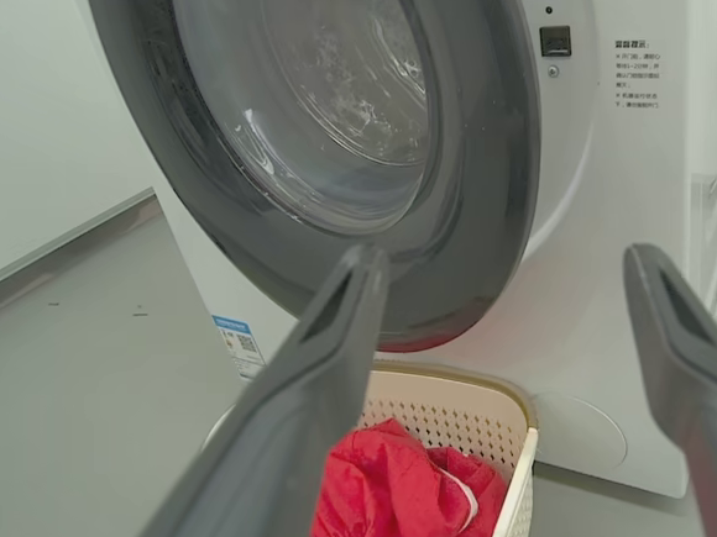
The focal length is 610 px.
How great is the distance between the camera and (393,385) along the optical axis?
0.702m

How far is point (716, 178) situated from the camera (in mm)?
551

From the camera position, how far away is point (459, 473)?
65.2 cm

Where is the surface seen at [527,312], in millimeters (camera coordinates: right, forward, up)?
(162, 574, -44)

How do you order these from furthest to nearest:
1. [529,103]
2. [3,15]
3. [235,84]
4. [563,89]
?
[3,15] > [235,84] > [563,89] > [529,103]

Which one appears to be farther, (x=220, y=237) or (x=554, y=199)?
(x=220, y=237)

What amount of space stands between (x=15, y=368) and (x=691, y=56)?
51.15 inches

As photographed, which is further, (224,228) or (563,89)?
(224,228)

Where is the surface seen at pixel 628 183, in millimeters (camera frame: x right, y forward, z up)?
(211, 449, 68)

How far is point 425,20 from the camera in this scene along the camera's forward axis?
14.70 inches

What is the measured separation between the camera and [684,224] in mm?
441

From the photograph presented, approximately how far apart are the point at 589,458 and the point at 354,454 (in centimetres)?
25.5

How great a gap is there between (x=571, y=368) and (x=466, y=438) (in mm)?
161

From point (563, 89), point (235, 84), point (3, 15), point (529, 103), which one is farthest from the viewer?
point (3, 15)

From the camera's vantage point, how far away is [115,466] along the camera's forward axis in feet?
3.094

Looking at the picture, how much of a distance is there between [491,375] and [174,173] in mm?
389

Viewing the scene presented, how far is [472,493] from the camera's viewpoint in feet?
2.050

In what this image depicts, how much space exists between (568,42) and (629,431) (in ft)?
1.281

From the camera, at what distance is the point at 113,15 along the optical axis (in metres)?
0.596

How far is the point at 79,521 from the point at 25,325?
0.711 m

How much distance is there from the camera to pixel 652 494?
0.643 metres

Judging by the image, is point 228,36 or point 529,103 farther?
point 228,36

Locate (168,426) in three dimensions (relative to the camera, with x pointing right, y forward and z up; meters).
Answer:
(-0.280, 0.988, -0.238)
